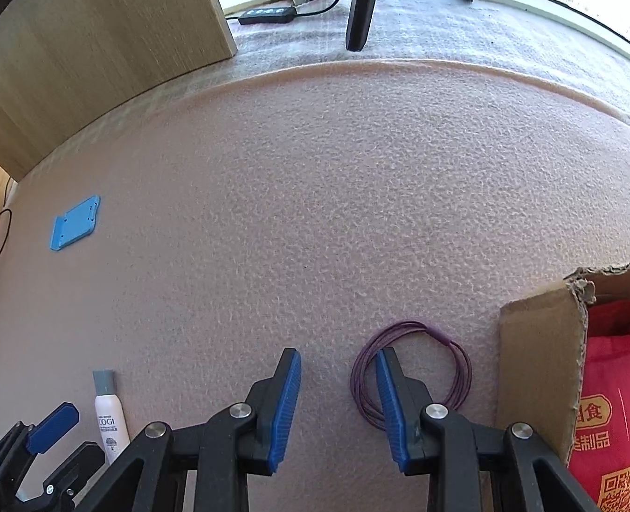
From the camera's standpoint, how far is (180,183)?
17.5 cm

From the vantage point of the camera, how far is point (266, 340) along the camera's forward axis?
0.435 feet

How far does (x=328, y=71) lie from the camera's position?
176 mm

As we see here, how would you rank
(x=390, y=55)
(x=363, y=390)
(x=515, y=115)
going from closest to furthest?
1. (x=363, y=390)
2. (x=515, y=115)
3. (x=390, y=55)

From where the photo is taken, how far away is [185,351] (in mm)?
141

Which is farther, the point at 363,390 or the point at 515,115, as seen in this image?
the point at 515,115

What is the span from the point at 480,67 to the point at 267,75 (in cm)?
15.8

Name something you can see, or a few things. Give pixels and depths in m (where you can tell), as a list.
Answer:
- red bag [625,378]
- purple cord coil [413,326]
- pink mat [383,192]: 0.141 m
- cardboard box [536,360]: 0.068 m

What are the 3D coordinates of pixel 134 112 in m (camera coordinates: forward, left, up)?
(0.230, 0.190, 0.154)

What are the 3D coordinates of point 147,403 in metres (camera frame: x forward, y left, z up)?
(0.137, 0.105, -0.086)

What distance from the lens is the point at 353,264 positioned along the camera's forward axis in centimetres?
13.4

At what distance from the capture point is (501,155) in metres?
0.13

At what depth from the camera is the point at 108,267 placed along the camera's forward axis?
0.17 meters

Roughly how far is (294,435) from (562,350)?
117mm

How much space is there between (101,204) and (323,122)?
19.4cm

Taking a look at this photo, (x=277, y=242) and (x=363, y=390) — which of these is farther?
(x=277, y=242)

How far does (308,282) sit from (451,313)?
68mm

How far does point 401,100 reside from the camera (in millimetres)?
157
